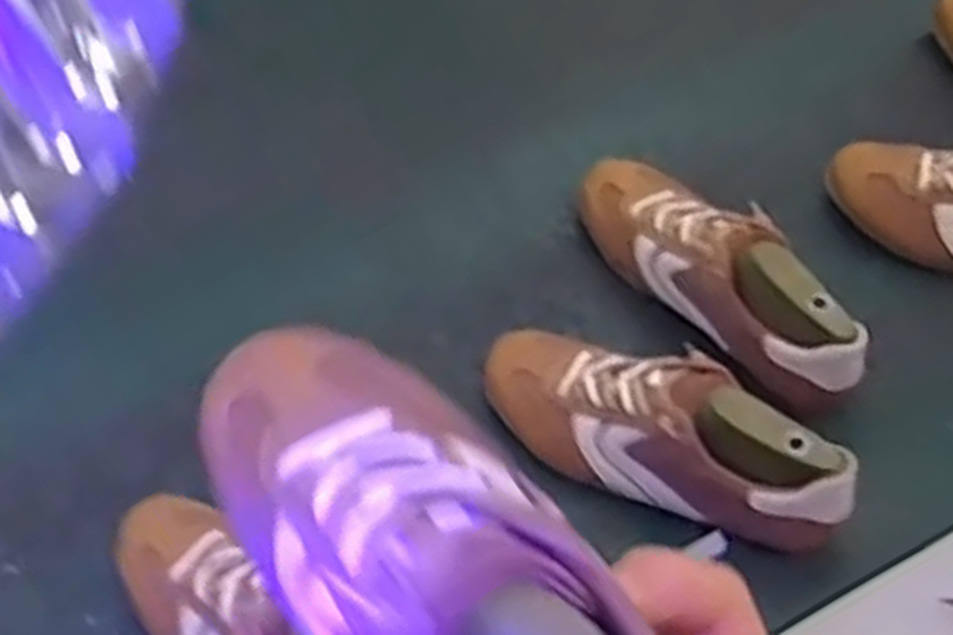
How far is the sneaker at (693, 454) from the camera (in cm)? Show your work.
Edges: (484, 361), (857, 492)
Actual size across the line of sight ≈ 27.0 cm
Size in the image = sqrt((857 - 484)^2 + (492 - 361)^2) = 395 px
Focal length ≈ 1120 px
Depth = focal length * actual size / size in the image = 1120 * 27.0 / 395 = 76.6 cm
